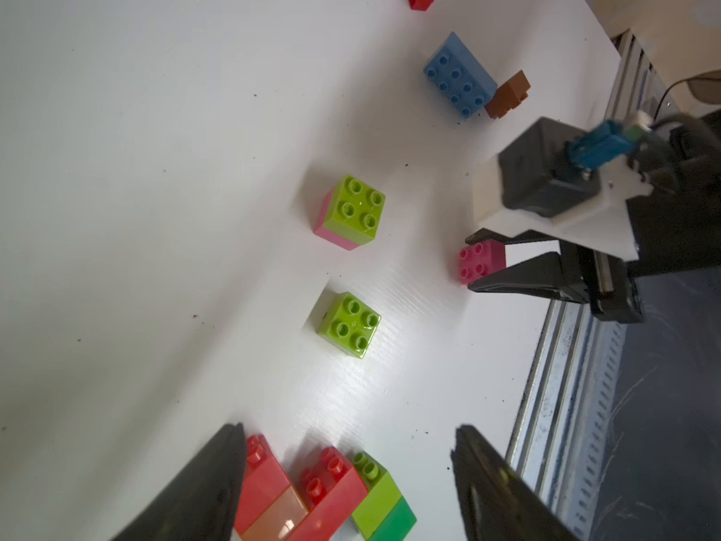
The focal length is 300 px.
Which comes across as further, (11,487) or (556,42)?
(556,42)

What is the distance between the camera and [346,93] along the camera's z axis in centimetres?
24.6

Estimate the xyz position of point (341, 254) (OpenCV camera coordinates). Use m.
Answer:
(-0.015, -0.011, 0.226)

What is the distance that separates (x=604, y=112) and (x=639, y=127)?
41.4cm

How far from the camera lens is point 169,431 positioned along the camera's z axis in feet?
0.539

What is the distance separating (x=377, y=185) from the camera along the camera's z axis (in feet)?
0.817

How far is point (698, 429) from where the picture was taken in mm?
437

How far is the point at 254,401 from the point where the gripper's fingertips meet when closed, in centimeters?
11.4

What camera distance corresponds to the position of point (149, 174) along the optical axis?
0.175 meters

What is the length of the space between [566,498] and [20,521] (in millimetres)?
402

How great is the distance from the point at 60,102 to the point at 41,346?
0.404ft

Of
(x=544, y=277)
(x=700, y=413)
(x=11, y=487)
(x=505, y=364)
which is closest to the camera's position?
(x=11, y=487)

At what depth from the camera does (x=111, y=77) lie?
0.172 meters

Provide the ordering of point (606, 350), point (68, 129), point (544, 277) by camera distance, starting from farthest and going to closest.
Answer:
point (606, 350) → point (544, 277) → point (68, 129)

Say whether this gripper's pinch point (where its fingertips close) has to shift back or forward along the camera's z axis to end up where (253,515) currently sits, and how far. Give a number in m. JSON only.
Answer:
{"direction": "forward", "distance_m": 0.056}

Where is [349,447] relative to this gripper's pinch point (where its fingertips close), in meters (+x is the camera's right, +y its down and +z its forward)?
(-0.005, 0.065, 0.116)

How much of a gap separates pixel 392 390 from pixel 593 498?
0.262 metres

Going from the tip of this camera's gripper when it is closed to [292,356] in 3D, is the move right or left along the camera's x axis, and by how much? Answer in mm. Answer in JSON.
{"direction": "left", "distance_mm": 42}

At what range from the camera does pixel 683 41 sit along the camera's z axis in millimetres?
513

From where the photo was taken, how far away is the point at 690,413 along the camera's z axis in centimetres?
43.3

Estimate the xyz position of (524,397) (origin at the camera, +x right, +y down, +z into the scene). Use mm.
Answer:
(158, 115, 298)

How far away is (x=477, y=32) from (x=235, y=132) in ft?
0.973

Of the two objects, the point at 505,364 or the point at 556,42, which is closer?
the point at 505,364

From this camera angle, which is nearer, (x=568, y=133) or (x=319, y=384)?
(x=568, y=133)

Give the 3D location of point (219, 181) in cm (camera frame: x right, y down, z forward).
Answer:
(-9.2, -5.4, 19.2)

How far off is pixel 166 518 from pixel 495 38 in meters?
0.455

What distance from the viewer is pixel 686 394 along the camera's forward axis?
433mm
